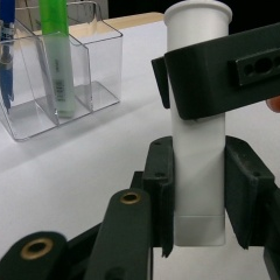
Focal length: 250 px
range to point (60, 221): 0.21 meters
greater camera distance (point (50, 131), the white tube @ (197, 145)): point (50, 131)
Euclidean distance point (60, 221) to point (10, 234): 0.03 meters
distance from camera to point (44, 221): 0.21 meters
sensor-to-point (10, 234) distance: 0.20 meters
point (197, 29) camera range: 0.08 meters
point (37, 92) distance from viewpoint: 0.25 meters
point (106, 97) depth (from camera): 0.31 meters
